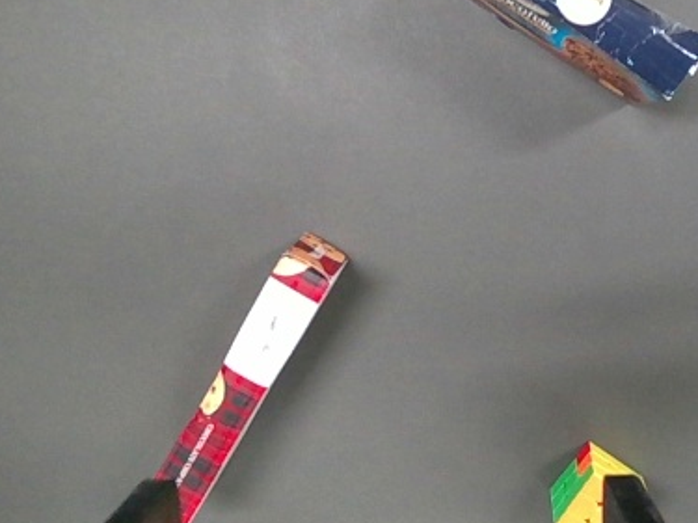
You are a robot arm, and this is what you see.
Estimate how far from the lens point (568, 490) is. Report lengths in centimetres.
54.3 centimetres
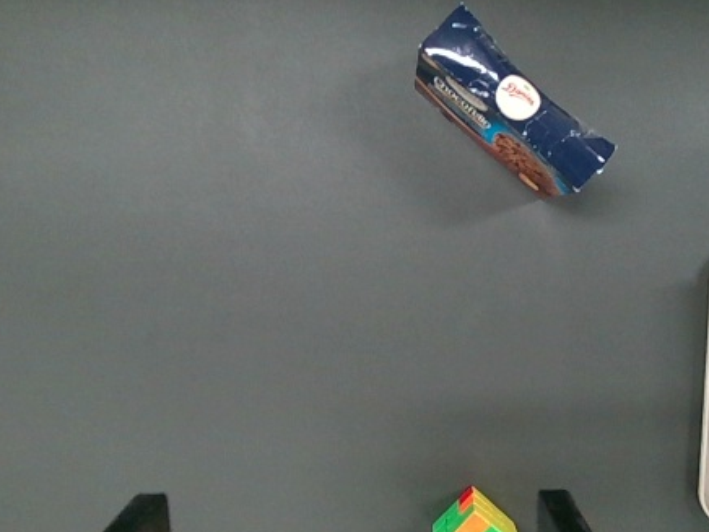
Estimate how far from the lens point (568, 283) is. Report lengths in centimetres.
56.1 centimetres
